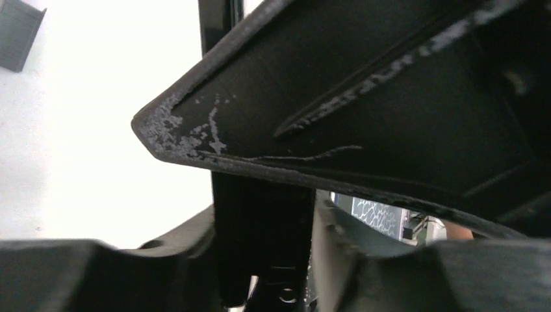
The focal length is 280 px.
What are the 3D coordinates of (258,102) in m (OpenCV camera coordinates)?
(-0.004, -0.012, 0.061)

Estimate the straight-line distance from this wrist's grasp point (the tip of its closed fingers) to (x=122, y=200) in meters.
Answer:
0.093

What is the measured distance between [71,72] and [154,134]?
110 mm

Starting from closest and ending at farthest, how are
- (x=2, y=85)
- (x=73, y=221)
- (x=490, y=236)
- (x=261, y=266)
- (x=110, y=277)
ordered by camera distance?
(x=110, y=277) < (x=490, y=236) < (x=261, y=266) < (x=2, y=85) < (x=73, y=221)

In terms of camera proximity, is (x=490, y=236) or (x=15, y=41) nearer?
(x=490, y=236)

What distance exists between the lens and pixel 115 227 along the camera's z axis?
0.166 m

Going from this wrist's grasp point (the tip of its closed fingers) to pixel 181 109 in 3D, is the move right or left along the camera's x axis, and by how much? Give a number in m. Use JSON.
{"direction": "left", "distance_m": 0.021}

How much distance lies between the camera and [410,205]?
2.39 inches

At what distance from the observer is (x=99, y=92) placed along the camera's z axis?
152 millimetres

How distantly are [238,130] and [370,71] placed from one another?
0.031 m

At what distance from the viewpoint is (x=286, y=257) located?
0.310 feet

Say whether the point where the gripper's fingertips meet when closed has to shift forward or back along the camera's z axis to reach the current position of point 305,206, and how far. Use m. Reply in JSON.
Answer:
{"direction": "back", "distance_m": 0.059}

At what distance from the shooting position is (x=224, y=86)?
0.062m

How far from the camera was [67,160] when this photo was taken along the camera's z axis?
14.3 cm

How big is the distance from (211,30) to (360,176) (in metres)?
0.046

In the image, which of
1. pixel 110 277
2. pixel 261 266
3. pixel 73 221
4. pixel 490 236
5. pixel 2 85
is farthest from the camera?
pixel 73 221

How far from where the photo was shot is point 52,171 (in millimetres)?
138

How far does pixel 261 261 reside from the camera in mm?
95

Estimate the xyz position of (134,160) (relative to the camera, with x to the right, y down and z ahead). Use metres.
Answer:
(-0.088, 0.001, 0.171)

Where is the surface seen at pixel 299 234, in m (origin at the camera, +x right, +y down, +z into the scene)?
(0.007, 0.025, 0.093)

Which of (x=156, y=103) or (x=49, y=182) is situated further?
(x=49, y=182)

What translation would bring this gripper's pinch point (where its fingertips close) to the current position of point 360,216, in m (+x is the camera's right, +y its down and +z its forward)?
(0.140, 0.079, 0.321)

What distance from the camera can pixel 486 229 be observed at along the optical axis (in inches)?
2.25

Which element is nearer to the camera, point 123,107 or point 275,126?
point 275,126

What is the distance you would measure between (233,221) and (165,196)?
12.5 cm

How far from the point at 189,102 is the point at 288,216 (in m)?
0.047

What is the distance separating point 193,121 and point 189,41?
15.2 cm
